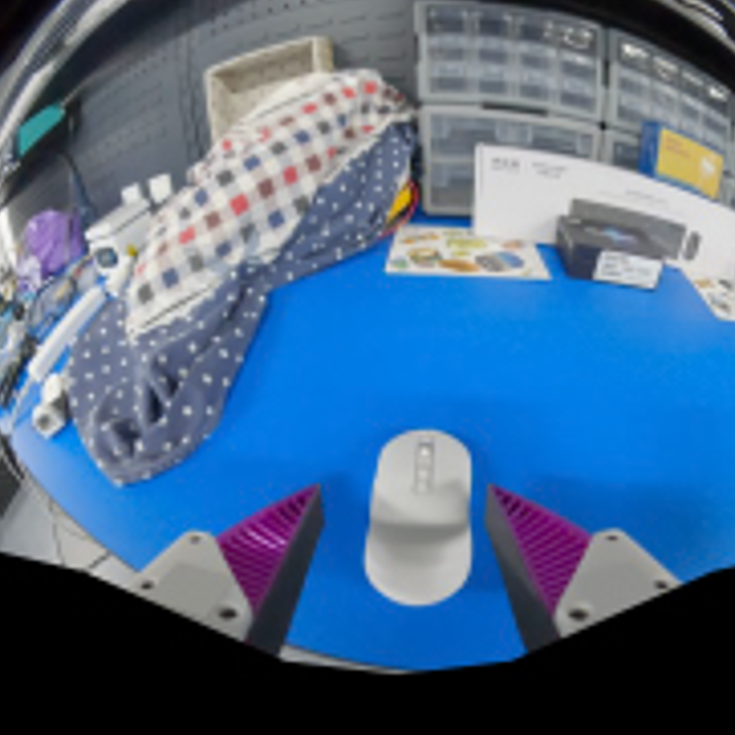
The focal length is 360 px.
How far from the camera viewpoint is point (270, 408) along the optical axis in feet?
0.973

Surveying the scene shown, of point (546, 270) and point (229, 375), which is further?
point (546, 270)

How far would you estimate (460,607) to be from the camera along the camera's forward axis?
6.65 inches

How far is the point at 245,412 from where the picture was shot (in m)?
0.296

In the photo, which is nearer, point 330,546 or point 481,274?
point 330,546

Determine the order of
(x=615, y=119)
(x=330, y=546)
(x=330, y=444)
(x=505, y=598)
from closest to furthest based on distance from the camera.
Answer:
(x=505, y=598)
(x=330, y=546)
(x=330, y=444)
(x=615, y=119)

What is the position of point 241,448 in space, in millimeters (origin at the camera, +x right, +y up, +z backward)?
(-102, -65, -268)

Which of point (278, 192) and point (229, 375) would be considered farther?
point (278, 192)

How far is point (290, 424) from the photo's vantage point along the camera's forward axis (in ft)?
0.926

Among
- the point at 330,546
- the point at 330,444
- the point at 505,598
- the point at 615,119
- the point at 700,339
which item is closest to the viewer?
the point at 505,598

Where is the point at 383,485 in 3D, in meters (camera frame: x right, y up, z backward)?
(0.009, -0.075, -0.218)

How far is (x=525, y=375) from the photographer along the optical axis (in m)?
0.290

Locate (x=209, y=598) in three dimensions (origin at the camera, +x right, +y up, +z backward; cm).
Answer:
(-4.3, -6.1, -7.1)

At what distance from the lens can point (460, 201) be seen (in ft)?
1.652

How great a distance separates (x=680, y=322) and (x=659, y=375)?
0.129m

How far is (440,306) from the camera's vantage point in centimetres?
37.1

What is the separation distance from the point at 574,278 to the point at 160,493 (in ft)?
1.660

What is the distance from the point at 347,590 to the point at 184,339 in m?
0.262

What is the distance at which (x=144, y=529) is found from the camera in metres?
0.215

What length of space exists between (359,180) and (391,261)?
11.7cm

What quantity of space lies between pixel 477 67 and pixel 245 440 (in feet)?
1.792

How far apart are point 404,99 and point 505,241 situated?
0.311 meters

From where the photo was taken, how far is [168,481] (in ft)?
0.815
